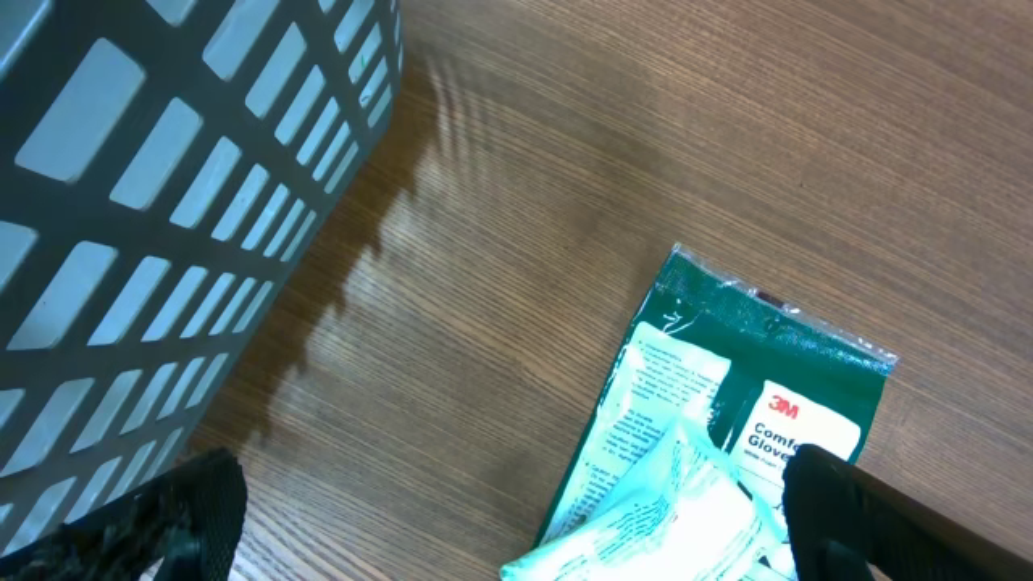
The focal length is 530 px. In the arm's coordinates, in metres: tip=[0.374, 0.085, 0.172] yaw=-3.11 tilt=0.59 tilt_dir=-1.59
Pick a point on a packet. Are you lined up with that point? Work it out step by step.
Packet: at (730, 362)
Where the gripper would land: (503, 402)
Error right in the image ~ 0.117 m
Error up in the image ~ 0.022 m
Image right, in the arm's axes = (cos(yaw), sin(yaw)) = (cos(-3.11), sin(-3.11)) = (-1.000, -0.032)
Image up, in the arm's axes = (-sin(yaw), cos(yaw)) = (0.032, -1.000)
Move = error right * image right + error up * image up = 0.117 * (-1.000, -0.032) + 0.022 * (0.032, -1.000) = (-0.116, -0.026) m
Target = tip + move = (0.374, 0.085) + (-0.116, -0.026) = (0.258, 0.059) m
Length of the move = sqrt((-0.116)**2 + (-0.026)**2) = 0.119 m
Lined up (within 0.02 m)? 0.119 >= 0.02, so no
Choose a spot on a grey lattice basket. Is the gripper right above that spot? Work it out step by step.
Grey lattice basket: at (196, 110)
Where the gripper would land: (503, 402)
Error right in the image ~ -0.076 m
Error up in the image ~ 0.078 m
Image right, in the arm's axes = (cos(yaw), sin(yaw)) = (cos(-3.11), sin(-3.11)) = (-1.000, -0.032)
Image up, in the arm's axes = (-sin(yaw), cos(yaw)) = (0.032, -1.000)
Move = error right * image right + error up * image up = -0.076 * (-1.000, -0.032) + 0.078 * (0.032, -1.000) = (0.078, -0.076) m
Target = tip + move = (0.374, 0.085) + (0.078, -0.076) = (0.452, 0.009) m
Length of the move = sqrt(0.078**2 + (-0.076)**2) = 0.109 m
Lined up (within 0.02 m)? 0.109 >= 0.02, so no
